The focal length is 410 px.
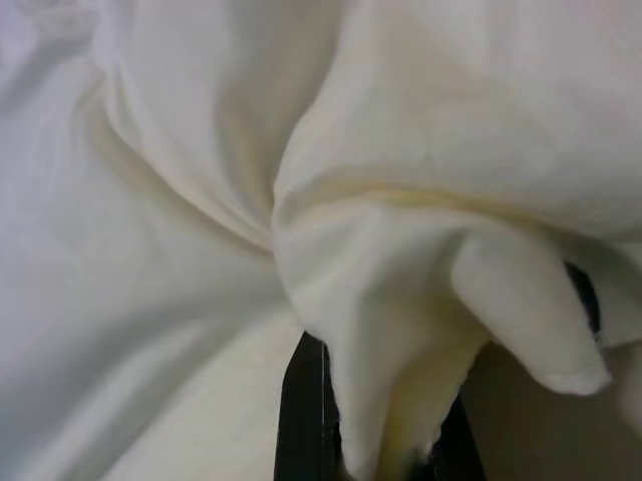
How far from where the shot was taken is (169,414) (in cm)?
10.5

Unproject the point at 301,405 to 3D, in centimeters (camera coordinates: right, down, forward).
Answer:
(-0.3, 2.5, 6.4)

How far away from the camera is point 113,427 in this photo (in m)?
0.104

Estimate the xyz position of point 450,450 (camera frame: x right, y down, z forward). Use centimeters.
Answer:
(1.9, 3.0, 6.0)

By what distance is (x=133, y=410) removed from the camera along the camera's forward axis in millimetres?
102

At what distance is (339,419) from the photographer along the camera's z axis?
6.3cm

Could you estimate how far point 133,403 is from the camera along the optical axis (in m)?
0.102

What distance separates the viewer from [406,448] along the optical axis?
0.205 ft

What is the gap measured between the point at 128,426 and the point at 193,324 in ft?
0.097

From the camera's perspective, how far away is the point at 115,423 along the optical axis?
10.4cm

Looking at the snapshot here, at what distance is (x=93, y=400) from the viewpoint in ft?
0.349

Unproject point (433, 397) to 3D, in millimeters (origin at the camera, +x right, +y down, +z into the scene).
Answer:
(18, 24, 64)

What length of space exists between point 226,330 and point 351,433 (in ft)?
0.166

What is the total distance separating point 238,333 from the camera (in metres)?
0.105

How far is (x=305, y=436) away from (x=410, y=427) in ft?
0.053
